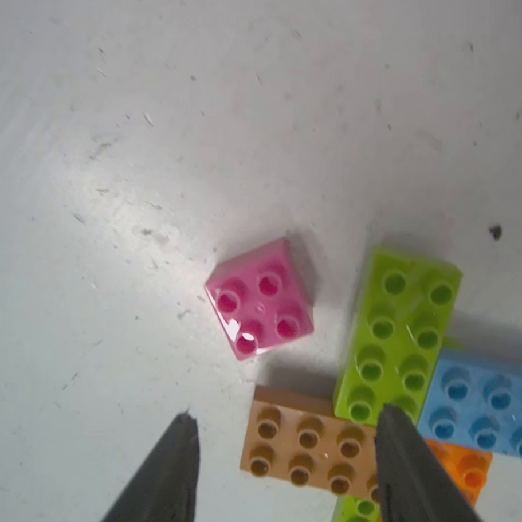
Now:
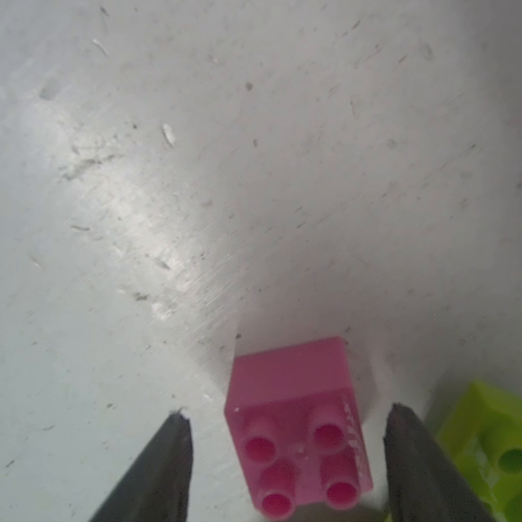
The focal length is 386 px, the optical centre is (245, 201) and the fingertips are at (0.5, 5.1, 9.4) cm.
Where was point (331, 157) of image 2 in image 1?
[251, 113]
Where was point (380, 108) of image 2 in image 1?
[275, 75]
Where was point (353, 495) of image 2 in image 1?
[300, 334]
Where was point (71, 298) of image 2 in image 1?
[102, 242]
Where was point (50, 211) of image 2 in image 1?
[83, 183]
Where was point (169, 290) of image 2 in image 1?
[164, 224]
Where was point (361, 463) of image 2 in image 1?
[301, 313]
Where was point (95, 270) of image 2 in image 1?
[115, 218]
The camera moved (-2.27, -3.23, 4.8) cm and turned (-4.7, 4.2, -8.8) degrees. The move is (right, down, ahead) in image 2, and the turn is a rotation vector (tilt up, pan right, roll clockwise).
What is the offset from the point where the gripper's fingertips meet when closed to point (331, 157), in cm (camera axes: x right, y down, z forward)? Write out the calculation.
Same point in image 1: (251, 113)
Lens distortion: small
Corrected for the turn = (251, 113) rotated by (4.7, -4.2, 8.8) degrees = (239, 79)
Shift in x = 239 - 331 = -92 px
Pixels from centre = 239 - 245 = -6 px
Depth = (focal length * move right - pixels from centre * move ahead) / shift = (386 * (-2.27) - (-6) * 4.8) / (-92) = (-876.22 - (-28.8)) / (-92) = -847.42 / (-92) = 9.2 cm
Right of the camera = (x - centre x) * depth / focal length = (331 - 245) * 9.2 / 386 = 2.0 cm
Down from the camera = (y - centre y) * depth / focal length = (157 - 201) * 9.2 / 386 = -1.0 cm
Offset = (right, down, depth) - fingertips = (2.0, -1.0, 9.2) - (0.5, 5.1, 9.4) = (1.5, -6.1, -0.2) cm
Is that point where the fingertips would close? no
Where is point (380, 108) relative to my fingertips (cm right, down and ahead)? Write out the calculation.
Same point in image 1: (275, 75)
Lens distortion: small
Corrected for the turn = (275, 75) rotated by (4.7, -4.2, 8.8) degrees = (269, 44)
Shift in x = 269 - 380 = -111 px
Pixels from centre = 269 - 245 = 24 px
Depth = (focal length * move right - pixels from centre * move ahead) / shift = (386 * (-2.27) - 24 * 4.8) / (-111) = (-876.22 - 115.2) / (-111) = -991.42 / (-111) = 8.9 cm
Right of the camera: about 3.1 cm
Down from the camera: about -2.0 cm
Offset = (right, down, depth) - fingertips = (3.1, -2.0, 8.9) - (0.5, 5.1, 9.4) = (2.6, -7.1, -0.5) cm
Is that point where the fingertips would close? no
